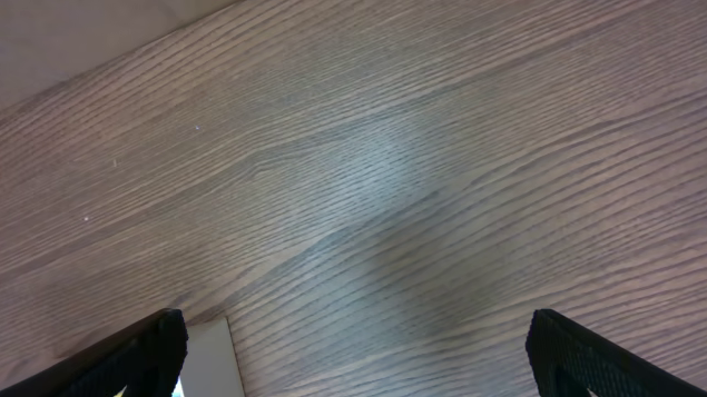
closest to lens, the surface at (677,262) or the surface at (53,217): the surface at (677,262)
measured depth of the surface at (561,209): 32.6 centimetres
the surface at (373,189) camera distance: 34.2 centimetres
